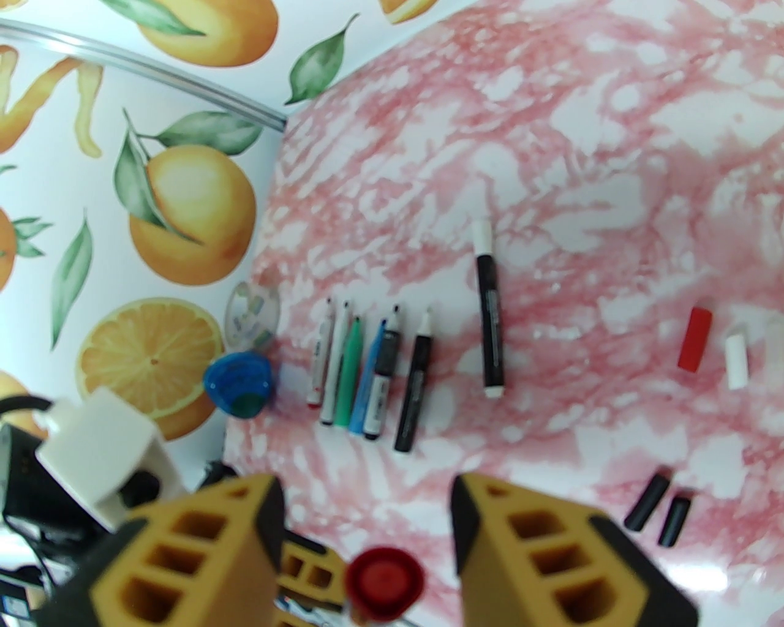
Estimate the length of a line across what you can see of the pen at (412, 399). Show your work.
Physical size ≈ 12.7 cm
Edges: (402, 451), (430, 310)
Size in the image = sqrt((430 - 402)^2 + (451 - 310)^2) = 144 px
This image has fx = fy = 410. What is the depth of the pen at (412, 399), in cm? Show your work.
Distance from the camera = focal length * physical size / size in the image = 410 * 12.7 / 144 = 36.2 cm
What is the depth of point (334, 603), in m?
0.13
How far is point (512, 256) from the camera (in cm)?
31.1
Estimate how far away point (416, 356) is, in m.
0.35
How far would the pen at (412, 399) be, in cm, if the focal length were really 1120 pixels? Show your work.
Distance from the camera = focal length * physical size / size in the image = 1120 * 12.7 / 144 = 98.8 cm
